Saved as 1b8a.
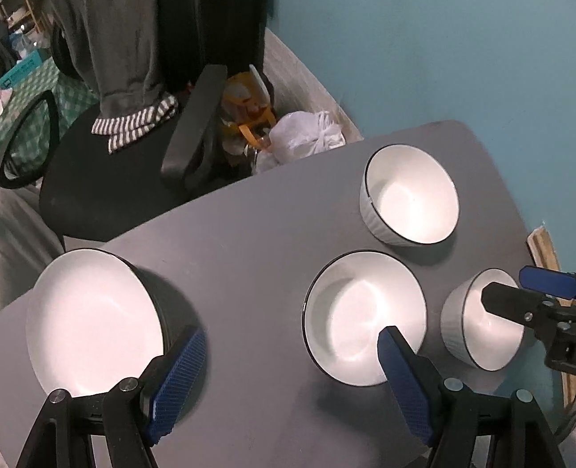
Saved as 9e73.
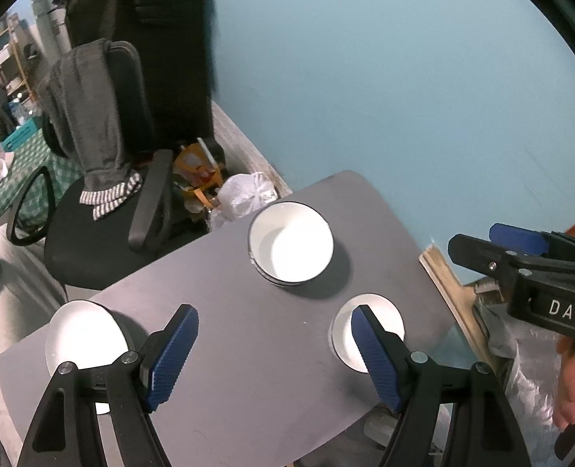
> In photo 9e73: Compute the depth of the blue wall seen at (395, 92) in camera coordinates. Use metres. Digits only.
0.312
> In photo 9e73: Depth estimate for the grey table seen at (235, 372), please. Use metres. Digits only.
0.294
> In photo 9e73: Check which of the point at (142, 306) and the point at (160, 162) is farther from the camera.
point at (160, 162)
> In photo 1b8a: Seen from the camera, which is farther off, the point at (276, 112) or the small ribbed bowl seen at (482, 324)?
point at (276, 112)
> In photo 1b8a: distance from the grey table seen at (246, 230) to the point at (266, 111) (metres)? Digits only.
0.631
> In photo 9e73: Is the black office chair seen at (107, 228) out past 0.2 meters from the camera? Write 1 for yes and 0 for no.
1
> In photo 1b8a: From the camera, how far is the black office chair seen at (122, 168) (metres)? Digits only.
0.518
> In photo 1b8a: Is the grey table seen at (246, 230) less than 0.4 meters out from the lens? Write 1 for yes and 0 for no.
1
